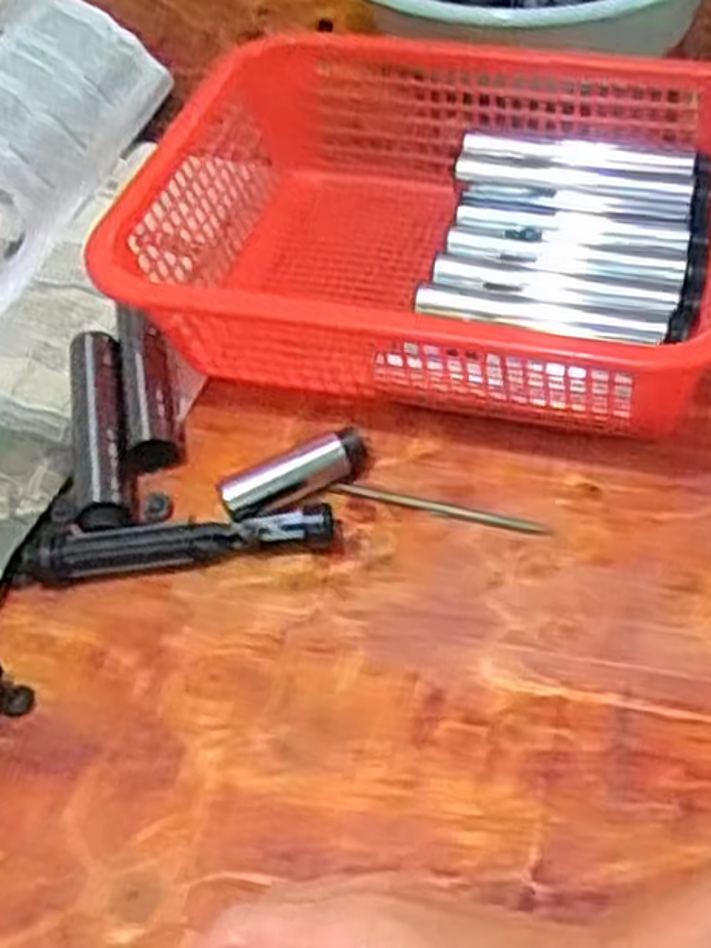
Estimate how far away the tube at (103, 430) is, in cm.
58.9
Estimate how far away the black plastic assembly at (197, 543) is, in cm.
54.0
